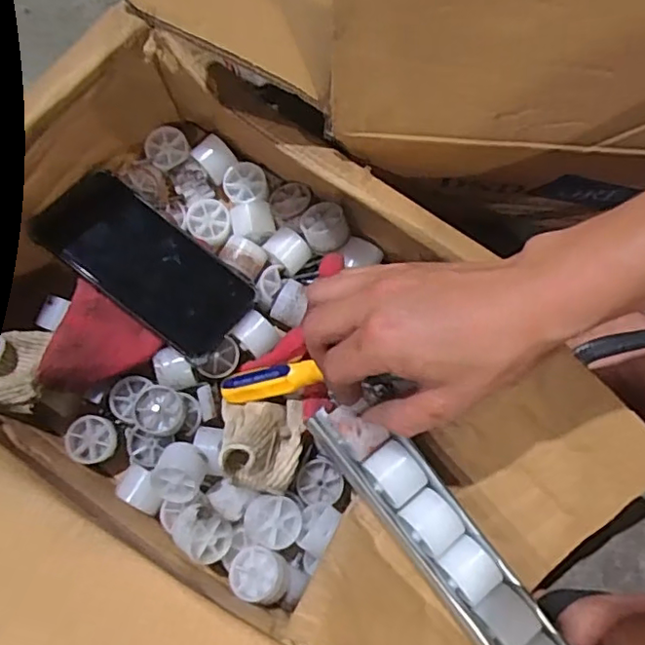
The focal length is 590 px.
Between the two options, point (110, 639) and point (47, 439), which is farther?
point (47, 439)

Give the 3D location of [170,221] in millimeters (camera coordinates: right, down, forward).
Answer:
(-122, -81, 478)

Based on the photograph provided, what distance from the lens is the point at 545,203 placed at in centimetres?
44.4

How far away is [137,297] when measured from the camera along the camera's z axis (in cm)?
43.9

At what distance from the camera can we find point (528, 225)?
1.604 ft

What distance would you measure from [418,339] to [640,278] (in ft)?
0.34

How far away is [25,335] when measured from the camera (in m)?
0.44

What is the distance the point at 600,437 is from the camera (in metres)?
0.38

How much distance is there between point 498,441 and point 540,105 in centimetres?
21.1

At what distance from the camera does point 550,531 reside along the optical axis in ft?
1.31

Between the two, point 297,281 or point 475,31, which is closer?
point 475,31

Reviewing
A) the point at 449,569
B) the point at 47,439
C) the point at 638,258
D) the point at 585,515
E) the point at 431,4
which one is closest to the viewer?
the point at 638,258

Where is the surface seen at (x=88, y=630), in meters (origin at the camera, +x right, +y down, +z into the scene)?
(-0.129, 0.170, 0.327)

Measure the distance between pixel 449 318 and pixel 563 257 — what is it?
62 millimetres

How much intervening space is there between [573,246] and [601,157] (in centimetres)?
12.0

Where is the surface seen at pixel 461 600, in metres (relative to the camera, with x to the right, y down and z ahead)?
(0.083, 0.165, 0.353)

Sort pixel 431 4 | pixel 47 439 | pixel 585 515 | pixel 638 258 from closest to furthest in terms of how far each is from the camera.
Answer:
pixel 638 258 → pixel 431 4 → pixel 585 515 → pixel 47 439

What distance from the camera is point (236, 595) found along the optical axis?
1.273 ft

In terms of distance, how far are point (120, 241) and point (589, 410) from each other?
0.35 m

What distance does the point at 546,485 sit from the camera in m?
0.39

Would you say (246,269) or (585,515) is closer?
(585,515)

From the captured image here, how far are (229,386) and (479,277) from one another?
0.23 m

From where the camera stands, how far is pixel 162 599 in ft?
1.05
